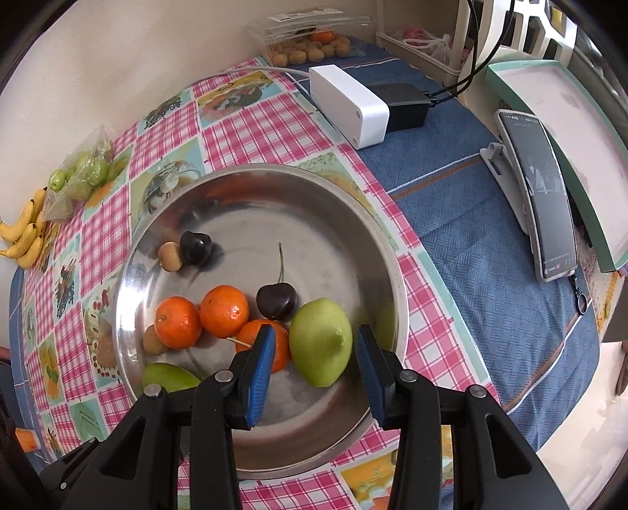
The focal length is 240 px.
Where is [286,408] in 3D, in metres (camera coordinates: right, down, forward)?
(-0.019, 0.101, 0.153)

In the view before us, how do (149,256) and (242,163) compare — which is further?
(242,163)

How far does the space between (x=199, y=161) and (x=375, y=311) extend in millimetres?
240

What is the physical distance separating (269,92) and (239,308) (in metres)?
0.279

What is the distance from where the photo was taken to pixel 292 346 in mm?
136

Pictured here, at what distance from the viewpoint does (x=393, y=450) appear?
5.12 inches

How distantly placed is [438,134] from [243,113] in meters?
0.232

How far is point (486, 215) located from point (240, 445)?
28.1 centimetres

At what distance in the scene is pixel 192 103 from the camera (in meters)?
0.285

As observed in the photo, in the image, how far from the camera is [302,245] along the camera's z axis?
185 millimetres

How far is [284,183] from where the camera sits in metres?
0.176

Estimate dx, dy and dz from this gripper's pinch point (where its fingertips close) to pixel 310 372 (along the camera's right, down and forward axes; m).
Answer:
(-0.002, 0.023, 0.001)

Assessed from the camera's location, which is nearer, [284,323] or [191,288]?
[284,323]

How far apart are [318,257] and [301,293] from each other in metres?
0.030

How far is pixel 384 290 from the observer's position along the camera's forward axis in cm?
14.4

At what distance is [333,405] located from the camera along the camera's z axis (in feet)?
0.473

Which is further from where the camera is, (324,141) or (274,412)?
(324,141)

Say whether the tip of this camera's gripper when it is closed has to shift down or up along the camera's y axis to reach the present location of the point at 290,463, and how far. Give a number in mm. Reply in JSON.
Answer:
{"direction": "down", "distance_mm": 85}

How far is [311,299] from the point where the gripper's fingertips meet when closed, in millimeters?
47

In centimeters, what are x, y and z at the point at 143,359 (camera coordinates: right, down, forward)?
(-14.9, 8.0, 16.3)

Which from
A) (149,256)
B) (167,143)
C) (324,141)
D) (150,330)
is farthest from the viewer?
(167,143)

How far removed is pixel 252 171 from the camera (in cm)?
17.6

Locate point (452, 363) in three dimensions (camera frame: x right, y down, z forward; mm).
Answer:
(103, 69, 146)

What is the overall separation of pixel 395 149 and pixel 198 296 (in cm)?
22.6

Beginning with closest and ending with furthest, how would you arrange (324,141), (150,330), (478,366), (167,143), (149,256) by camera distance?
(478,366) → (150,330) → (149,256) → (324,141) → (167,143)

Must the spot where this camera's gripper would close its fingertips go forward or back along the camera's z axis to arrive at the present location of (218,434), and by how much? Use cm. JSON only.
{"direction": "back", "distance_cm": 7.8}

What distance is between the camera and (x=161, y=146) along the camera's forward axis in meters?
0.254
